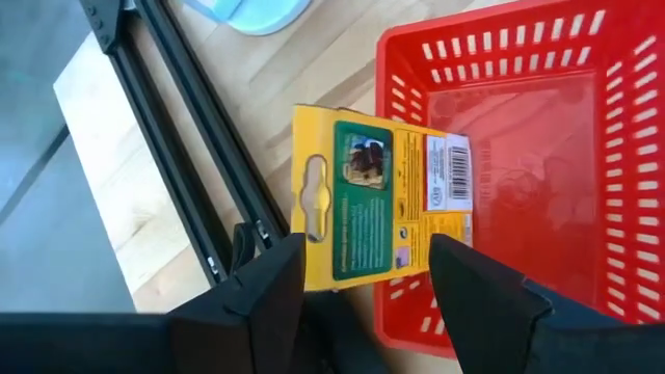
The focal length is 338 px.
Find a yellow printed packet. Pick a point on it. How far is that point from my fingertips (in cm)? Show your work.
Where the fingertips would meet: at (366, 249), depth: about 11.0 cm
Yellow printed packet: at (379, 192), depth: about 14.4 cm
Ahead = object depth - fingertip depth = 14.4 - 11.0 = 3.4 cm
Right of the fingertips: about 0.9 cm
Down from the fingertips: about -1.8 cm
Distance = sqrt(ahead^2 + right^2 + down^2) = sqrt(3.4^2 + 0.9^2 + (-1.8)^2) = 4.0 cm
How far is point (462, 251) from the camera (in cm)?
9.0
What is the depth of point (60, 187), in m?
1.863
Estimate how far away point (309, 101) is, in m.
0.246
